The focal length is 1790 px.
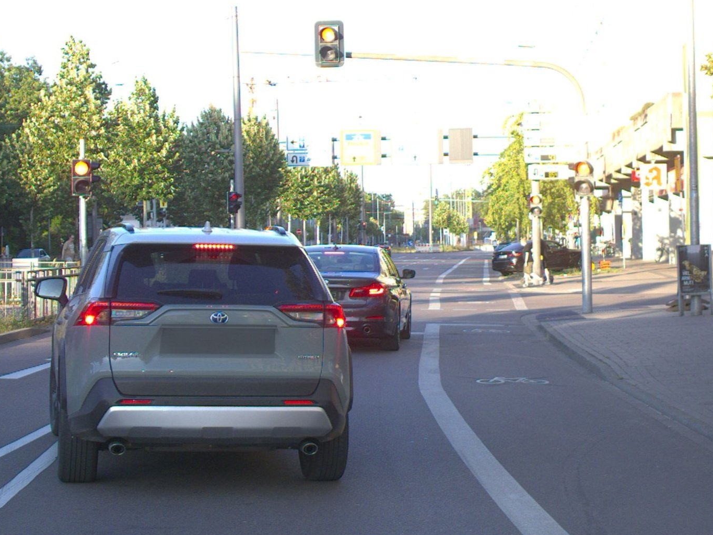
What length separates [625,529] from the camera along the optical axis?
1012 centimetres

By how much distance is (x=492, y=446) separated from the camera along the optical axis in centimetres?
1405

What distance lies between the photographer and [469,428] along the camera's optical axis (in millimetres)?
15411

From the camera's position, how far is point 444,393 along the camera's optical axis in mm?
18761

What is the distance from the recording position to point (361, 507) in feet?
35.5

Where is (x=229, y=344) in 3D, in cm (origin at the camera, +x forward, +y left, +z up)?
(1060, 76, -45)

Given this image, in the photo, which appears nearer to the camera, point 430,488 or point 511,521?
point 511,521

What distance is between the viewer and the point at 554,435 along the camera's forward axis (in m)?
14.9

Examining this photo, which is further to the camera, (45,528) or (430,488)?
(430,488)

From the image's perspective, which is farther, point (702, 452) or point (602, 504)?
point (702, 452)

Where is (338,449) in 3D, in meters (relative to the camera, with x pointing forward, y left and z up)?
(10.71, 0.11, -1.08)

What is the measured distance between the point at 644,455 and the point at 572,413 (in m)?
3.18

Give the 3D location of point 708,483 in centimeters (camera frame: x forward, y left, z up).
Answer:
(1225, -240, -146)

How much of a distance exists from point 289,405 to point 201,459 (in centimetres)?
65

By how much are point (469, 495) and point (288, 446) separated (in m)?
1.50

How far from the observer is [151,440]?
10441mm

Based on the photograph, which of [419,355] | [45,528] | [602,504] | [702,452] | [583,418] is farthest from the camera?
[419,355]

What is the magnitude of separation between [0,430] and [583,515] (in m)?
5.96

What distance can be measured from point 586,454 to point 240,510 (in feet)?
12.8

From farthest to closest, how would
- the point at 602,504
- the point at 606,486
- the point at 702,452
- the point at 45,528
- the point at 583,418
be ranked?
the point at 583,418 > the point at 702,452 > the point at 606,486 > the point at 602,504 > the point at 45,528

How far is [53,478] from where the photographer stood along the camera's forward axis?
39.3 ft

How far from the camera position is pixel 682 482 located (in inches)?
484

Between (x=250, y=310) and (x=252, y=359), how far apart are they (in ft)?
0.99
